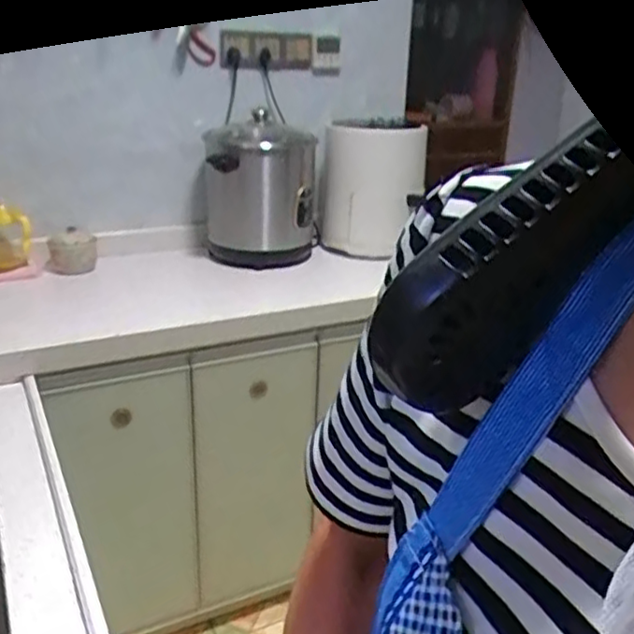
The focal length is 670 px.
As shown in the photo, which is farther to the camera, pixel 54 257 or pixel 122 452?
pixel 54 257

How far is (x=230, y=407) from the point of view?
1.399 metres

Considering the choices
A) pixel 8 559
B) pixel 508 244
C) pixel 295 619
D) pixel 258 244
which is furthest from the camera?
pixel 258 244

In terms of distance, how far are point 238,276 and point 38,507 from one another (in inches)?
34.51

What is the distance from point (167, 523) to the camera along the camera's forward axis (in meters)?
1.423

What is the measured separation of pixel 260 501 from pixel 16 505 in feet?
2.397

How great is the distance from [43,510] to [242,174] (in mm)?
1011

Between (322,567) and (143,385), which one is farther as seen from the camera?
(143,385)

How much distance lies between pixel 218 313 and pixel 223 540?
524 mm

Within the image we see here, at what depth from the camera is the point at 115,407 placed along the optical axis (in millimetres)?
1274

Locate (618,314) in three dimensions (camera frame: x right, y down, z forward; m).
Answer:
(0.094, -0.001, 0.208)

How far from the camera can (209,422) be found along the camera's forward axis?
139.1cm

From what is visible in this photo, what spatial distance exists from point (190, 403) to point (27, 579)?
2.076 feet

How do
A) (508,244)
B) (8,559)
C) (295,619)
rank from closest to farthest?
(508,244)
(295,619)
(8,559)

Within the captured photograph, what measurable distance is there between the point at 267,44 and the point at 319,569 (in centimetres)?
156.9

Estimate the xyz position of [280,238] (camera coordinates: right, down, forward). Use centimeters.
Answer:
(-9.1, -19.8, 169.5)

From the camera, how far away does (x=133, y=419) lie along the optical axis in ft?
4.290

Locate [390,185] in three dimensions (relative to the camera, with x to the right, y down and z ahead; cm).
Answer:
(19.2, -34.4, 175.4)

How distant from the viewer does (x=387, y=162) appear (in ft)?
5.824

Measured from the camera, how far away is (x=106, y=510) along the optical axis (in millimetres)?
1344

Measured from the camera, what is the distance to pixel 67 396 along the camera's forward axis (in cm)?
122.2

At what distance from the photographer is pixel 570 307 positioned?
222 mm
